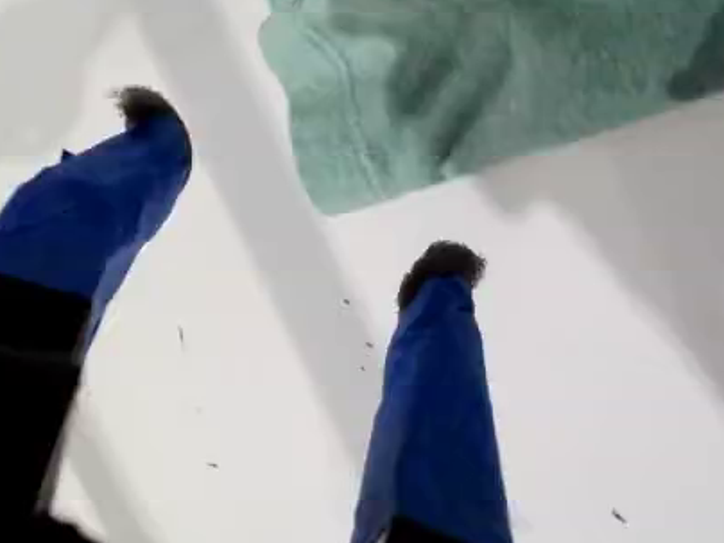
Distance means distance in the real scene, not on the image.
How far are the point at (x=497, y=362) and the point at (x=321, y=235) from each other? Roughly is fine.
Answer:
6 centimetres
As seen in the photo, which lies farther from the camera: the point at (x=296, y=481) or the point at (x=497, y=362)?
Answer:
the point at (x=296, y=481)
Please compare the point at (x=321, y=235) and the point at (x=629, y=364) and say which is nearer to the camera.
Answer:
the point at (x=629, y=364)
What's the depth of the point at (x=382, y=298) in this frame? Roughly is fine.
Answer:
23 centimetres
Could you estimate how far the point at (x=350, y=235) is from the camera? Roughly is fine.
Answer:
23 centimetres
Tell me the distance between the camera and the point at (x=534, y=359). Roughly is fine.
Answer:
21 centimetres
